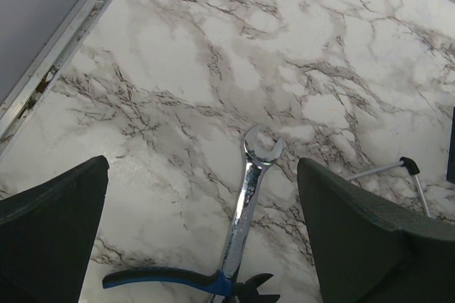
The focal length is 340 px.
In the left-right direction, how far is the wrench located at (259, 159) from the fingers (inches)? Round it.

Best guess: 2 inches to the right.

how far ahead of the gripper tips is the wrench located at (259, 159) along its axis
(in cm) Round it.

Looks like 11 centimetres.

